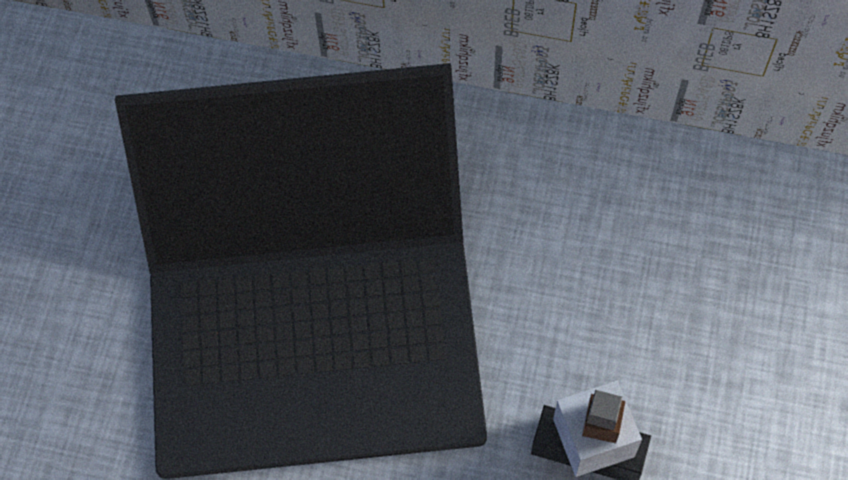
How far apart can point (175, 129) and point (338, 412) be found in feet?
1.055

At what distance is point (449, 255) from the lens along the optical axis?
1.526 m

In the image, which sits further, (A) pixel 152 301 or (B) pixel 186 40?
(B) pixel 186 40

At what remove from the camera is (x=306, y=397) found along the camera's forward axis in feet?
4.811

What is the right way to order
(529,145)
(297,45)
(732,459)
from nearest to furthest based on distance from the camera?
(732,459), (529,145), (297,45)

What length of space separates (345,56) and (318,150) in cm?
35.8

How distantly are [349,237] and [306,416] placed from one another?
192 millimetres

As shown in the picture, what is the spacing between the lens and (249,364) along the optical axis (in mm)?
1480

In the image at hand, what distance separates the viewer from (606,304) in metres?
1.514

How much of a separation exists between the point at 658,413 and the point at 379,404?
27.8 centimetres

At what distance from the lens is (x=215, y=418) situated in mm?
1459

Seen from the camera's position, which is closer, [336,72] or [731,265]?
[731,265]

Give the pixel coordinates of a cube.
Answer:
(589, 448)

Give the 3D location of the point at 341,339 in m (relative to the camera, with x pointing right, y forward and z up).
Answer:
(-0.083, 1.489, -0.101)

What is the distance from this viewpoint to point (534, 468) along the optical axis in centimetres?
144.5

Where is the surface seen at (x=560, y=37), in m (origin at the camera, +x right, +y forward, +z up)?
(0.153, 1.650, 0.227)

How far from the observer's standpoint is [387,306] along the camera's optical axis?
4.931 feet

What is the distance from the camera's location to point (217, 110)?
1.433m
